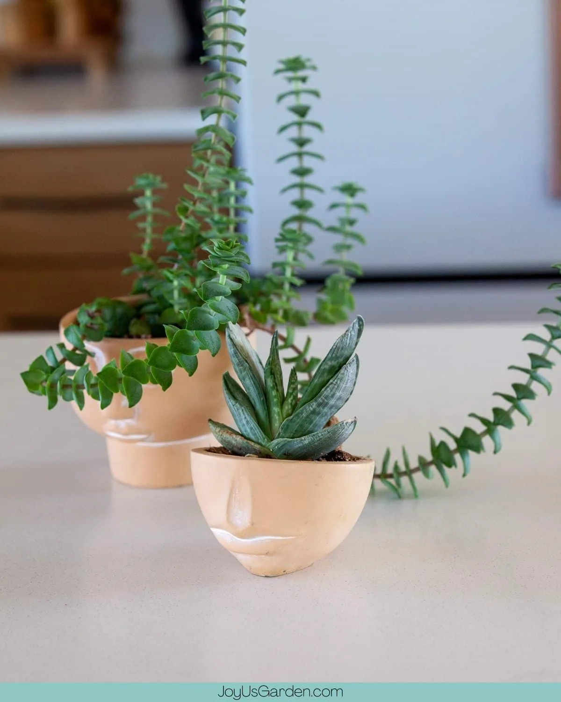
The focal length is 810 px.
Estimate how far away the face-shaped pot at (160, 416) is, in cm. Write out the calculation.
Edge pixels: (72, 407), (228, 408)
True size ≈ 12.5 cm
Size in pixels = √((228 - 72)² + (408 - 407)²) = 156 px
Depth = focal length × true size / size in pixels = 810 × 12.5 / 156 = 64.9 cm
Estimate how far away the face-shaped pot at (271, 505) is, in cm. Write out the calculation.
Edge pixels: (192, 485), (371, 485)
True size ≈ 11.3 cm
Size in pixels = 371 - 192 = 179 px
Depth = focal length × true size / size in pixels = 810 × 11.3 / 179 = 51.1 cm
